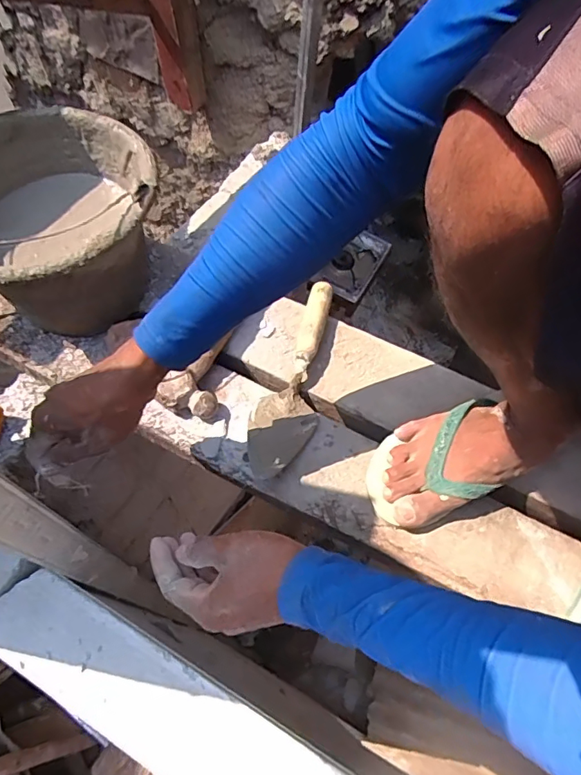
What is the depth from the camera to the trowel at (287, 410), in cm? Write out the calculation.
Edges: (333, 292), (250, 467)
Actual size across the line of sight ~ 23.8 cm
Apparent size = sqrt((333 - 250)**2 + (467 - 292)**2) = 194 px
Focal length ~ 480 px
Depth = focal length * actual size / apparent size = 480 * 23.8 / 194 = 58.9 cm
